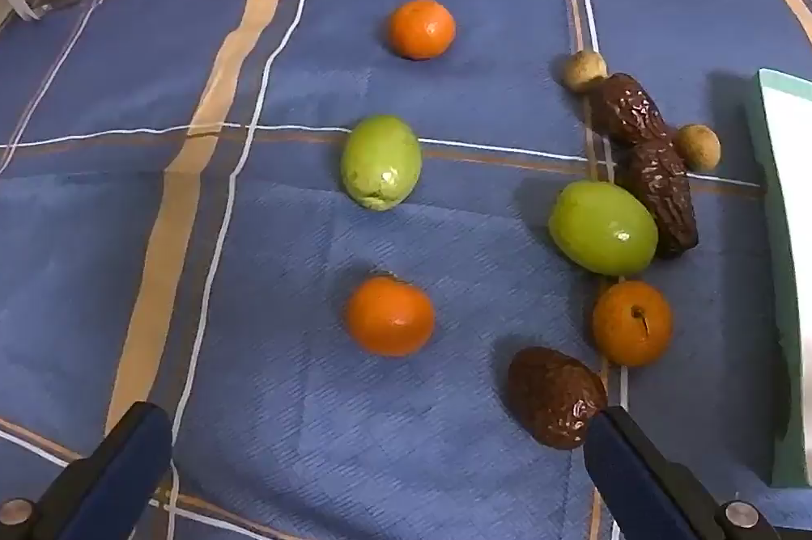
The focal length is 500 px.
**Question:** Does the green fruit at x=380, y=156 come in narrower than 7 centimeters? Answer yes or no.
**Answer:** yes

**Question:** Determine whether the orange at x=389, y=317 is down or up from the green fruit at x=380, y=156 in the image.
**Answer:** down

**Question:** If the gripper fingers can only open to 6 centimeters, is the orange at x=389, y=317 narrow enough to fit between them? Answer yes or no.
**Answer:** yes

